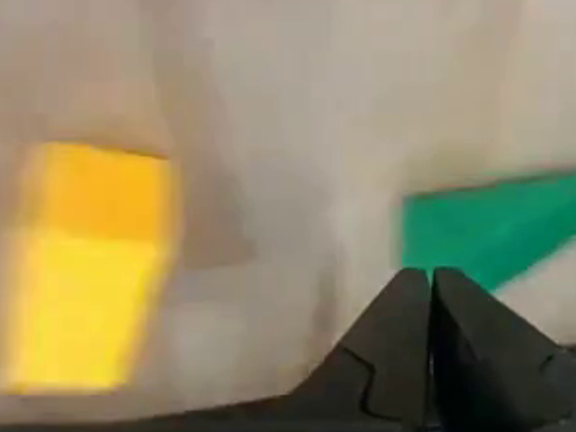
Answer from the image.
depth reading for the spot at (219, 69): 6.3 in
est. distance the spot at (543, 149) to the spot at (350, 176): 2.4 in
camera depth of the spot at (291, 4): 5.8 in
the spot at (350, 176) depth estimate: 7.4 in
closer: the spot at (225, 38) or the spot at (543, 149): the spot at (225, 38)
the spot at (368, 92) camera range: 6.6 in
